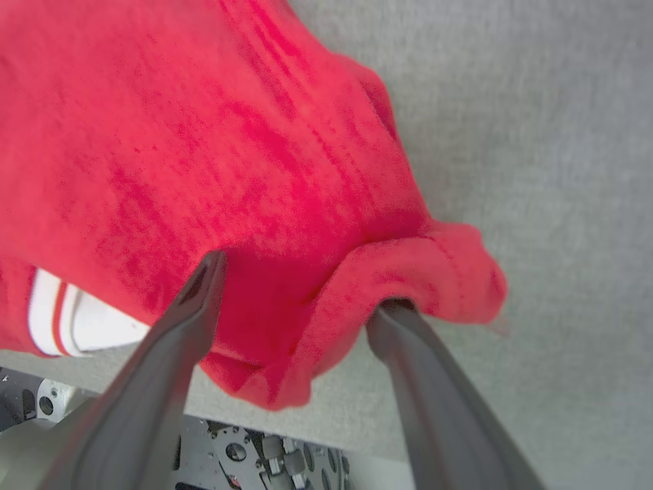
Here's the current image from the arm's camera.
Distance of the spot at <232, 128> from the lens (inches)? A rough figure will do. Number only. 4
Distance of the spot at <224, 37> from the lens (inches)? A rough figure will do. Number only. 4
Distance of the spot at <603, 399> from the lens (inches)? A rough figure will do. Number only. 6
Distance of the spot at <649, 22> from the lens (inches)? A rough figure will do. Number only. 5
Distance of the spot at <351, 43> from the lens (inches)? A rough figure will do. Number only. 5
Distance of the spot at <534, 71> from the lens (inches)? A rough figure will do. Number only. 5
